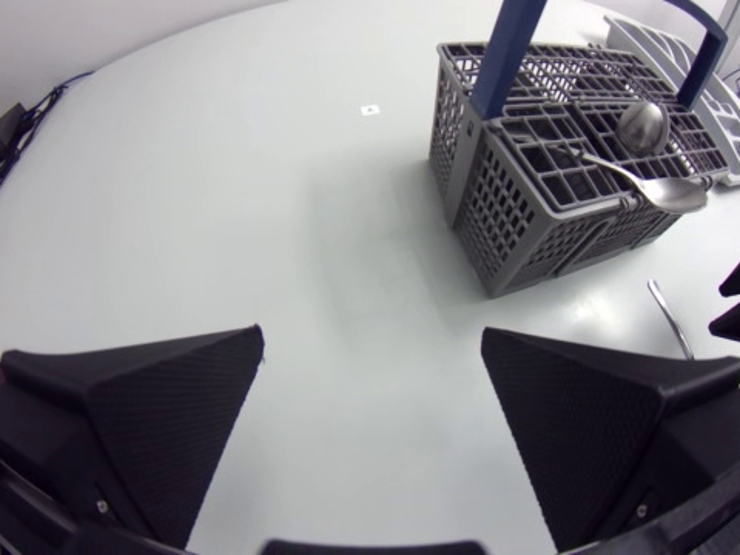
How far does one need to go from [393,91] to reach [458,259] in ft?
0.689

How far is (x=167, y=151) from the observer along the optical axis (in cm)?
32.4

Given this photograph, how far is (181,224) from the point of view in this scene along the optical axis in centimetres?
28.6

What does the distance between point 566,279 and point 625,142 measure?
0.420 ft

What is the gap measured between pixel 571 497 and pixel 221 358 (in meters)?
0.095

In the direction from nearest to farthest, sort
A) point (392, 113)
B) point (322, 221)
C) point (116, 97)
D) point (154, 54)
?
1. point (322, 221)
2. point (392, 113)
3. point (116, 97)
4. point (154, 54)

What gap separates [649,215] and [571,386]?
0.208 m

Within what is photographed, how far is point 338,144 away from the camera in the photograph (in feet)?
1.030

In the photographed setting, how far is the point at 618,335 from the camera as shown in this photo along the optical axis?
233 mm

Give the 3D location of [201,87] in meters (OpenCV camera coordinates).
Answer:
(-0.223, -0.245, 0.370)

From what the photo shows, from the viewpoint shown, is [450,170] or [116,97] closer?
[450,170]

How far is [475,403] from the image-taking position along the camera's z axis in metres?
0.223

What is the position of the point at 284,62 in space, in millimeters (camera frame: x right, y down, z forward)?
(-112, -274, 378)

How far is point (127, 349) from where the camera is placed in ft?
0.209

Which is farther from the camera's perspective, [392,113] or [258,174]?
[392,113]

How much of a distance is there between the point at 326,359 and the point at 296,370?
0.022 meters

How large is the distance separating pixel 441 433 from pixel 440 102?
23.3 centimetres

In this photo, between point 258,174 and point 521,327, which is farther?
point 258,174

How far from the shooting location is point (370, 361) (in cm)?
23.7

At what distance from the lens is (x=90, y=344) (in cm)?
24.2

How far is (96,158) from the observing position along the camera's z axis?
33.4 cm

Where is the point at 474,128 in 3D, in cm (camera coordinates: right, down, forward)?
(5.8, -8.2, 17.5)

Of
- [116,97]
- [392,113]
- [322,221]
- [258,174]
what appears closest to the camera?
[322,221]
